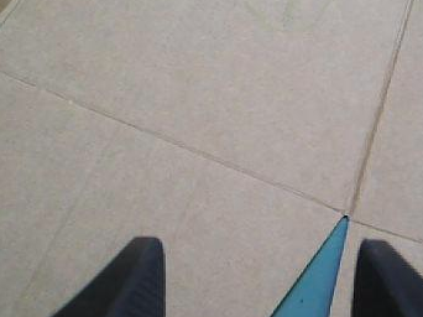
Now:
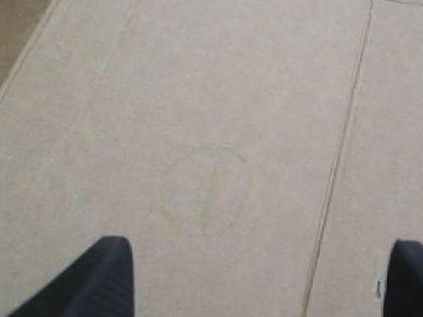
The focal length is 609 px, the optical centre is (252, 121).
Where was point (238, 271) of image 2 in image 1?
[318, 62]
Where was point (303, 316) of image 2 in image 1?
[381, 103]
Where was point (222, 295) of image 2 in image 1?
[302, 79]
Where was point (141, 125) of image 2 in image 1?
out of view
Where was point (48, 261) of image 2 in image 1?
[138, 32]
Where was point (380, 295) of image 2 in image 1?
out of view
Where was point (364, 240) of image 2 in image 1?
out of view
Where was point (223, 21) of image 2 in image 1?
out of view
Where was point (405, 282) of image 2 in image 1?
on the gripper
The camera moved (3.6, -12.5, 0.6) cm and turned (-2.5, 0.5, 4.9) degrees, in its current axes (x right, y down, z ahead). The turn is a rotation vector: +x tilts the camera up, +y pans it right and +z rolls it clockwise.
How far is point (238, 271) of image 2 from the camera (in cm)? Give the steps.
Same point in image 1: (318, 62)
Lens distortion: small
With the camera's turn undone = (318, 62) rotated by (2.5, -0.5, -4.9) degrees = (307, 30)
Parallax in y = 30 - 271 = -241 px
Pixels from centre = 30 - 121 = -91 px
Depth = (focal length × move down - pixels from centre × move ahead) / parallax = (609 × (-12.5) - (-91) × 0.6) / (-241) = (-7612.5 - (-54.6)) / (-241) = -7557.9 / (-241) = 31.4 cm
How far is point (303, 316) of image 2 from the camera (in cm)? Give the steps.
Same point in image 1: (381, 103)
Lens distortion: small
With the camera's turn undone = (381, 103) rotated by (2.5, -0.5, -4.9) degrees = (373, 66)
Parallax in y = 66 - 316 = -250 px
Pixels from centre = 66 - 121 = -55 px
Depth = (focal length × move down - pixels from centre × move ahead) / parallax = (609 × (-12.5) - (-55) × 0.6) / (-250) = (-7612.5 - (-33)) / (-250) = -7579.5 / (-250) = 30.3 cm
